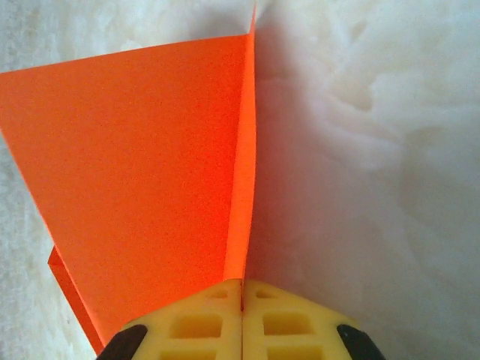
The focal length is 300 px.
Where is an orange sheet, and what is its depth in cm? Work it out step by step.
Position in the image: (132, 142)
Edge pixels: (41, 213), (254, 173)
Apparent size = sqrt((254 - 41)^2 + (213 - 173)^2) = 217 px
Real size ≈ 6.6 cm
Distance from the camera = focal length * real size / apparent size = 300 * 6.6 / 217 = 9.1 cm
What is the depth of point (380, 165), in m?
0.08
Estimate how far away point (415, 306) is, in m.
0.07
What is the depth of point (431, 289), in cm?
7.0
